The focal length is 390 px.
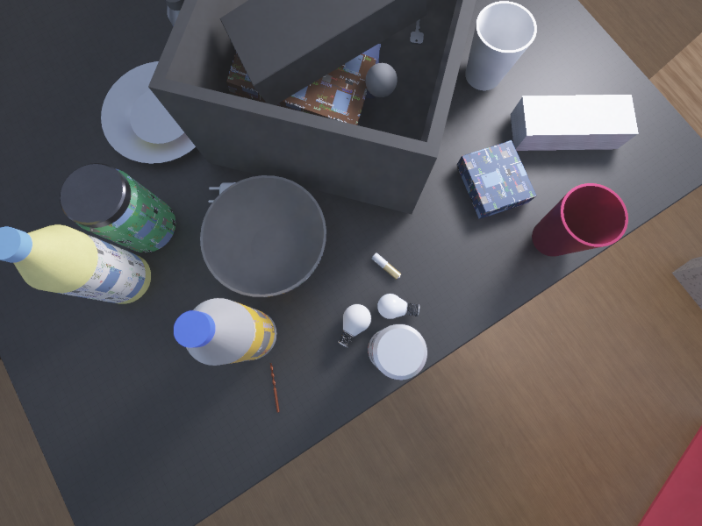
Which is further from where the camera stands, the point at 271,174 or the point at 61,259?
the point at 271,174

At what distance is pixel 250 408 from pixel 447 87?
0.436 metres

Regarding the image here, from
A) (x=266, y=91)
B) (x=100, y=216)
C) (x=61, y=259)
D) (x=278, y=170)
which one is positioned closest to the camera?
(x=61, y=259)

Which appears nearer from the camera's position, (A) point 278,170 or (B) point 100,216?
(B) point 100,216

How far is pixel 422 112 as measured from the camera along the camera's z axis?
57.8 cm

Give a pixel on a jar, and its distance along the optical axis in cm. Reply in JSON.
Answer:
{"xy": [117, 208], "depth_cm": 42.2}

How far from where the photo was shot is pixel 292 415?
496 millimetres

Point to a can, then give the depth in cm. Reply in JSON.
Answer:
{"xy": [398, 351], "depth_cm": 38.1}

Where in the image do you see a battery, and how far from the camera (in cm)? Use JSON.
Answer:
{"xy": [386, 266], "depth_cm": 52.4}

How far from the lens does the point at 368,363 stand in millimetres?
509

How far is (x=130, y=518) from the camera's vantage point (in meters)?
0.473

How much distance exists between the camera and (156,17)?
2.023ft

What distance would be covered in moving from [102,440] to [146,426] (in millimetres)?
57

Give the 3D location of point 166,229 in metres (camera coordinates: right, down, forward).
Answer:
(-0.243, -0.044, 0.518)

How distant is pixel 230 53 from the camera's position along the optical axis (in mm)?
520

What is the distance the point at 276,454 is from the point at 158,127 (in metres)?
0.481

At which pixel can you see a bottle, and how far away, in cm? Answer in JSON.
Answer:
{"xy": [225, 332], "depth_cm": 35.3}

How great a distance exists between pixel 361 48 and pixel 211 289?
356mm

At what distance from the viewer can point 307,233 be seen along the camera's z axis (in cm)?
53.0

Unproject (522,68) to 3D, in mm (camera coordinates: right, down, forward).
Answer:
(259, -293, 595)

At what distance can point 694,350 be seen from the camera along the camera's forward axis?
141.3 centimetres
